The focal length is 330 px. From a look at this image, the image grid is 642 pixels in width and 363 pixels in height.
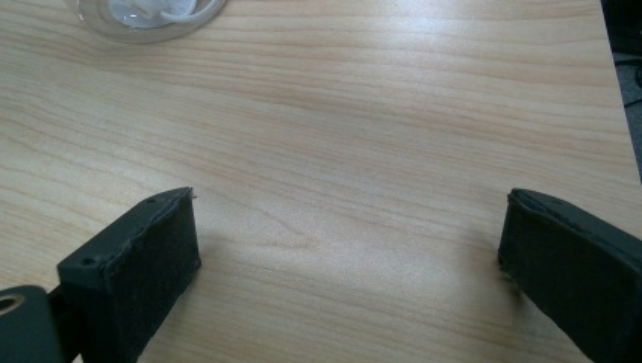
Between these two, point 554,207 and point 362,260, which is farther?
point 362,260

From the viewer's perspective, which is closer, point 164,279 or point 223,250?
point 164,279

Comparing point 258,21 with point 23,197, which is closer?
point 23,197

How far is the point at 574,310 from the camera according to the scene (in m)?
0.06

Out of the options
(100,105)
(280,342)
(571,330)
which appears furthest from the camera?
(100,105)

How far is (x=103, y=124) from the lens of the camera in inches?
4.86

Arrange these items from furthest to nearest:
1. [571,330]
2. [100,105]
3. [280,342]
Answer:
1. [100,105]
2. [280,342]
3. [571,330]

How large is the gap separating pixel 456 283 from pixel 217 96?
0.11m

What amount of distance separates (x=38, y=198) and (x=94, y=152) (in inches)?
0.89

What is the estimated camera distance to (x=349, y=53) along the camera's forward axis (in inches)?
5.41

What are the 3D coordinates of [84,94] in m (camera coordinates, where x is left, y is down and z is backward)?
(0.094, -0.035, -0.130)

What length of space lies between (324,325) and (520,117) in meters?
0.10

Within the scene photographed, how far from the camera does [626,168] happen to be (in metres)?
0.11

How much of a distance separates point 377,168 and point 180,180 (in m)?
0.07

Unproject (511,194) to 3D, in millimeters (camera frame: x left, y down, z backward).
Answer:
(-47, 3, -80)

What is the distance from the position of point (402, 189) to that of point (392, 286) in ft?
0.10

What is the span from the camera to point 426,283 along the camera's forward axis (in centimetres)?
9.5

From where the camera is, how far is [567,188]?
0.11m

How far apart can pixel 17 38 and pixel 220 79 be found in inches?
3.83

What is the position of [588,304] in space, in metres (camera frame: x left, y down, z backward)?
(-0.050, 0.023, -0.061)

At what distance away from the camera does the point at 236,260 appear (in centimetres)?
9.9

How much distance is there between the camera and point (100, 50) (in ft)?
0.46

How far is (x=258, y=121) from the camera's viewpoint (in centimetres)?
12.3
